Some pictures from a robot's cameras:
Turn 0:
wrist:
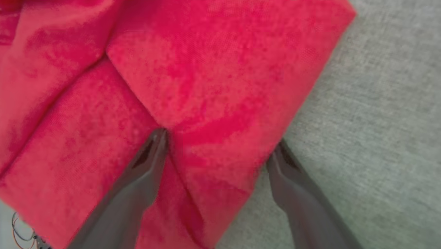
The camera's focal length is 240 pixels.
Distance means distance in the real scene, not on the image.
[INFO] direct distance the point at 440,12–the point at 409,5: 9 mm.
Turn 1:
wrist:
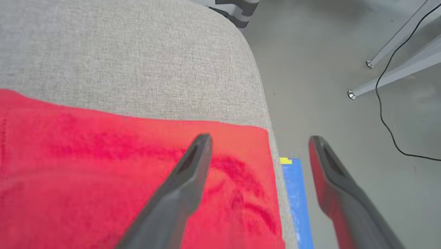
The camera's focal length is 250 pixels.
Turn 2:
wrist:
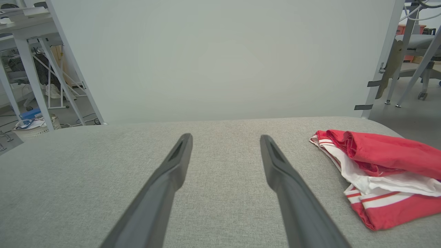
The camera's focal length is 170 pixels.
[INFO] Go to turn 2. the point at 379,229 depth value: 189 mm.
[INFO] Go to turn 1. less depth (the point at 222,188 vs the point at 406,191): The point at 222,188.
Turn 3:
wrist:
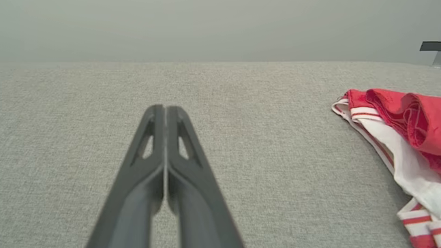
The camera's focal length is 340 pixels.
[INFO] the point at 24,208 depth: 245 mm.
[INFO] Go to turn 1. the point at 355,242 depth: 62 mm.
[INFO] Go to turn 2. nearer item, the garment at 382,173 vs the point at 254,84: The garment at 382,173.
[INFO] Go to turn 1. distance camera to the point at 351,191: 73 mm.
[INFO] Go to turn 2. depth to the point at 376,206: 200 mm.
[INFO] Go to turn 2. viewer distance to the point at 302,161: 298 mm.
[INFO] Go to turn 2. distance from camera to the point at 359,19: 509 mm.
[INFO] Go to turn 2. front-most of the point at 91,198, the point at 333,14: The point at 91,198.
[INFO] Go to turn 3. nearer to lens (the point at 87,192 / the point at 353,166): The point at 87,192.
